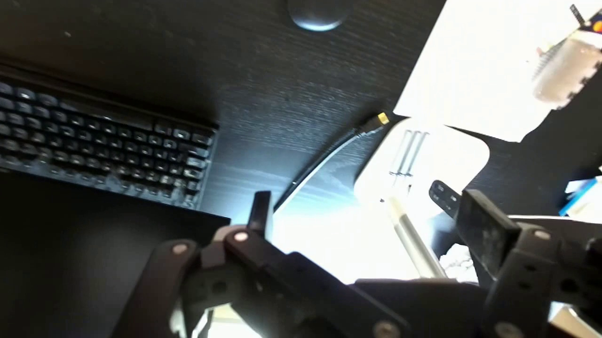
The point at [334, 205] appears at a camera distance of 24 inches.
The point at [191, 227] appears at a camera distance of 18 inches.
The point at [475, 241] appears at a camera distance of 6 inches.
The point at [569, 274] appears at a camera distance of 4 inches.
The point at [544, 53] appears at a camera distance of 18 inches.
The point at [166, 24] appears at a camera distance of 16 inches.
